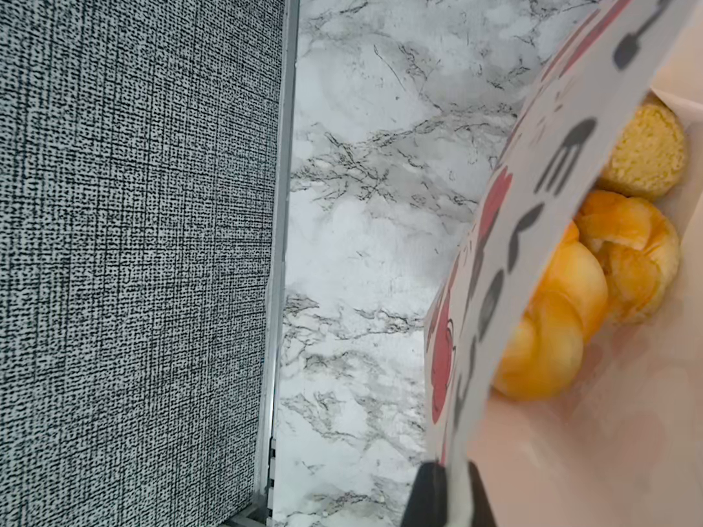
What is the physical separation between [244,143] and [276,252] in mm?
111

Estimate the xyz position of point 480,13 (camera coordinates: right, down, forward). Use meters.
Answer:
(0.104, -0.189, 0.325)

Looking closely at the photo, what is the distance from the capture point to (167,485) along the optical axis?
17.49 inches

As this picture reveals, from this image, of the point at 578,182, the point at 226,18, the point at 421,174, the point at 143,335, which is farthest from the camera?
the point at 226,18

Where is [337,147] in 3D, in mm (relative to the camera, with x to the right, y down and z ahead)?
(-9, -99, 399)

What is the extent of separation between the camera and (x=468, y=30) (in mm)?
330

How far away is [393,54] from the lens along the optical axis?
1.199 feet

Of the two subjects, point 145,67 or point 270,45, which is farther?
point 270,45

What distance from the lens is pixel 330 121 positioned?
1.317 ft

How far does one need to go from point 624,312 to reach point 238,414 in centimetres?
41.7

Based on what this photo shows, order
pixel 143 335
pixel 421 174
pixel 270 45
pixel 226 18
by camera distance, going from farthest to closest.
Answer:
pixel 270 45 → pixel 226 18 → pixel 143 335 → pixel 421 174

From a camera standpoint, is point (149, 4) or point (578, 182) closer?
point (578, 182)

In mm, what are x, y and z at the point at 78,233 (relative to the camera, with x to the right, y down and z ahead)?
(-192, -23, 362)

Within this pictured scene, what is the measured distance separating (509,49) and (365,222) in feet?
0.59

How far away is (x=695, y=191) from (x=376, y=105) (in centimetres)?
25.8

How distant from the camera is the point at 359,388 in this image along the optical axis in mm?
396

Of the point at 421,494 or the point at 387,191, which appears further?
the point at 387,191

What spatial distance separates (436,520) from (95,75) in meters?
0.38

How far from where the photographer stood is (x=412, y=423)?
0.37m

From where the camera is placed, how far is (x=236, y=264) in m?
0.48

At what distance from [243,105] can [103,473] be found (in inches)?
12.70

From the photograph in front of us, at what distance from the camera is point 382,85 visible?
0.37 meters

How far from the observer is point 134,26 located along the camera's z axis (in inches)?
14.63
